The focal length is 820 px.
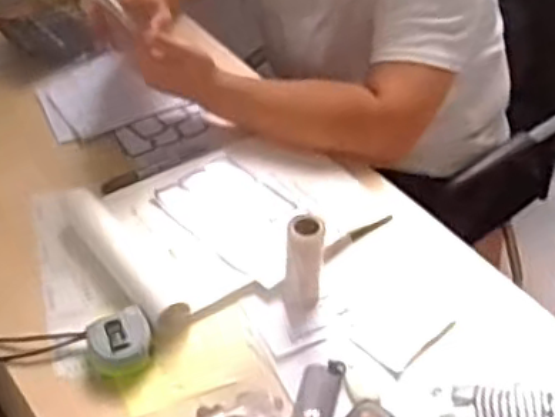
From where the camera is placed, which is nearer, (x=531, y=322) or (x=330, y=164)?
(x=531, y=322)

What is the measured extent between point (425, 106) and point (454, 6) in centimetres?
12.1

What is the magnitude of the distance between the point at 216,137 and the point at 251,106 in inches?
2.40

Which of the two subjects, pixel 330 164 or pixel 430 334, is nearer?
pixel 430 334

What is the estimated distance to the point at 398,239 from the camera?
0.937m

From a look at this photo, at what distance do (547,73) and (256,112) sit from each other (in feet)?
4.964

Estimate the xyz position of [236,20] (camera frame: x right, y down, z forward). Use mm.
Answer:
(-64, -271, 1245)

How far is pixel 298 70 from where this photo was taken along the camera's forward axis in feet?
3.998

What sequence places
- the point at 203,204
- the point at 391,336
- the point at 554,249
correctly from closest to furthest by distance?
the point at 391,336 → the point at 203,204 → the point at 554,249

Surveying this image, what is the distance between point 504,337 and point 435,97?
0.333 m

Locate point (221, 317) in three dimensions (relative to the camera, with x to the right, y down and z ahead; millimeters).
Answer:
(-57, 112, 836)

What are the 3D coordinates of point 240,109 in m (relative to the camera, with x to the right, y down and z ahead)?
(-0.047, -0.119, 1.023)

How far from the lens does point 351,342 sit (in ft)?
2.677

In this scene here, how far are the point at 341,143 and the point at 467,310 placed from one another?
10.43 inches

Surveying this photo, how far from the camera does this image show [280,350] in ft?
2.658

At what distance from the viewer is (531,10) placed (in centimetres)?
224.2

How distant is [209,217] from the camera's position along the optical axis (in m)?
0.946

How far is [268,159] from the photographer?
1019 millimetres

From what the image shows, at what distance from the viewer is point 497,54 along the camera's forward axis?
1.312 meters

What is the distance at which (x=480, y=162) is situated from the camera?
133.1 cm

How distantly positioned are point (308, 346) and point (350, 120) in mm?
311

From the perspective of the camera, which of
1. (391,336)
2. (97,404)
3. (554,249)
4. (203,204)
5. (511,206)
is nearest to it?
(97,404)

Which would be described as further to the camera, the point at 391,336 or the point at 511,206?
the point at 511,206
